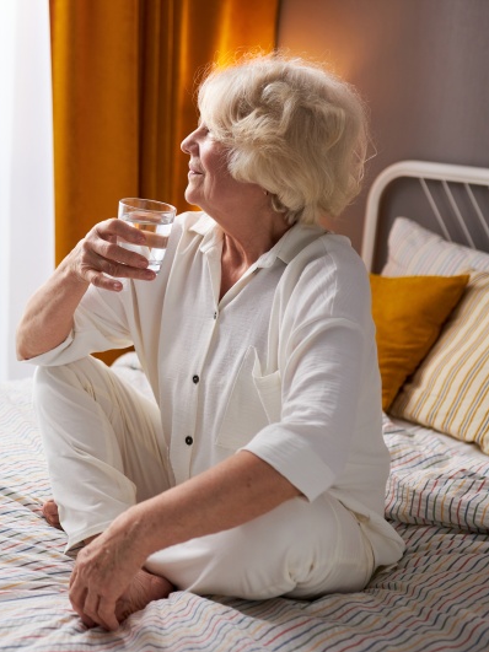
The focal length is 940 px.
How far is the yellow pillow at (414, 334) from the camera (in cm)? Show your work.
Edges: (386, 277), (386, 412)
True size ≈ 34.3 cm
Size in pixels = 412 − 277 = 135 px
Depth = focal length × true size ÷ size in pixels = 940 × 34.3 ÷ 135 = 238.8 cm
